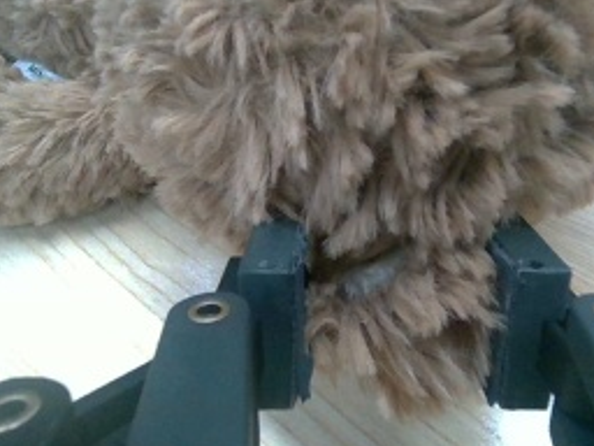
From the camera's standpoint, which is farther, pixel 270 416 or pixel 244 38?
pixel 270 416

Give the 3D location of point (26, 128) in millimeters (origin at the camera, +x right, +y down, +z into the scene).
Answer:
(-82, -29, 159)

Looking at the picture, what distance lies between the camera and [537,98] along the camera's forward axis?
0.212 ft

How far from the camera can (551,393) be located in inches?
2.97

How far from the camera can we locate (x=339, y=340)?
8.1 cm

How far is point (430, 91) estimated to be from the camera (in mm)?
67

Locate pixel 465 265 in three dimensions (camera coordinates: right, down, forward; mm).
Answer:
(26, 6, 75)

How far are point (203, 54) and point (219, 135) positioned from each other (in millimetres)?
12

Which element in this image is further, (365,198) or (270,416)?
(270,416)

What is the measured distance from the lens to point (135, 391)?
0.067 meters

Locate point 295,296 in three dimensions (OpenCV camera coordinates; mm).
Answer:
(0, 10, 72)

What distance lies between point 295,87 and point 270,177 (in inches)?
0.59

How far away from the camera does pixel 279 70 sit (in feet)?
0.229

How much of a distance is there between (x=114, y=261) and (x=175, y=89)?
95 millimetres

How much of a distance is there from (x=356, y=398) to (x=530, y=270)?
0.056 meters

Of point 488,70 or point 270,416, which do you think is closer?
point 488,70

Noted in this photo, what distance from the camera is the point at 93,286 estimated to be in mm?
155

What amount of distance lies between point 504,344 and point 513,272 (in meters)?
0.012

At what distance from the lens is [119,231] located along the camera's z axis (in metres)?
0.169

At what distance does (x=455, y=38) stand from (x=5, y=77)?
0.159m

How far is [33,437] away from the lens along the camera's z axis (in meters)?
0.054
